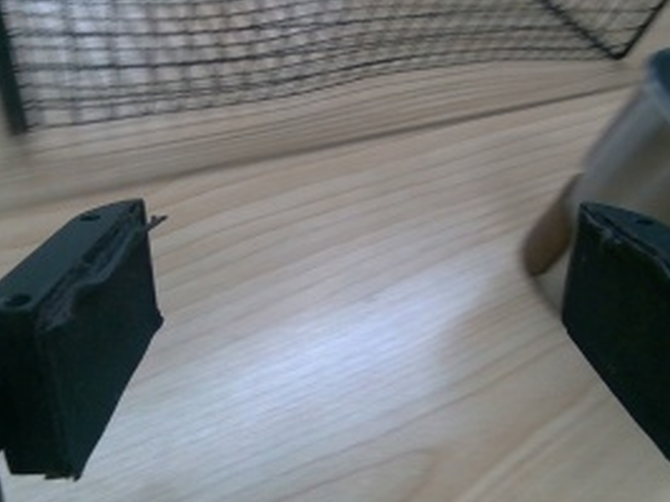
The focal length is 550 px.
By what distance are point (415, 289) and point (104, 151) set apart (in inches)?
5.08

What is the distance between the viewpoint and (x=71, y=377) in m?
0.074

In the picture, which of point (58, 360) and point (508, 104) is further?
point (508, 104)

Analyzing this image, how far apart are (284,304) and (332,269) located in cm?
2.4

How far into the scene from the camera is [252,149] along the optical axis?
0.743ft

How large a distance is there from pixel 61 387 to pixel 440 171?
20.1cm

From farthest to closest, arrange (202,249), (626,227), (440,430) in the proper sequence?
(202,249), (440,430), (626,227)

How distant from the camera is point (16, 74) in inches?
6.90

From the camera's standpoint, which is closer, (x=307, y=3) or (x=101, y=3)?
(x=101, y=3)

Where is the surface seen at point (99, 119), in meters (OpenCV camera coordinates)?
(-0.095, -0.053, 0.216)

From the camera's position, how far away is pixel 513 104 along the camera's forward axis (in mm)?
299

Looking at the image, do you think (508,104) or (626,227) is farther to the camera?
(508,104)

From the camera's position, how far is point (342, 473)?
154mm

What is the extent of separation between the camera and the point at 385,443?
163 millimetres

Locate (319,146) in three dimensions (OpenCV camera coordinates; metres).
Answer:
(-0.007, -0.046, 0.237)

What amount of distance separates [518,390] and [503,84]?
7.57 inches

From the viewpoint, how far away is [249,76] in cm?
25.5

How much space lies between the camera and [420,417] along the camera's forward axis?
0.170 metres

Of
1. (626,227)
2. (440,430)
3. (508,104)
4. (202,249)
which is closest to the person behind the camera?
(626,227)

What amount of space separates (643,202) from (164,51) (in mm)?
208

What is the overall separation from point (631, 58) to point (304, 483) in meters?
0.368

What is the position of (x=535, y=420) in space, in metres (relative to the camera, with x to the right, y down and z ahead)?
(0.065, 0.055, 0.179)

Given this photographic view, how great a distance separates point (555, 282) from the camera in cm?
20.6
